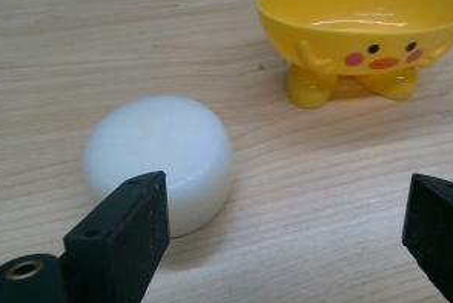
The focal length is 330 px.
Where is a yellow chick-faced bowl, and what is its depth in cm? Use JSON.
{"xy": [366, 37], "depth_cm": 16.6}
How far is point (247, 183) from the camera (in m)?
0.177
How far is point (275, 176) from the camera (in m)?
0.181
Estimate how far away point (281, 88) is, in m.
0.224
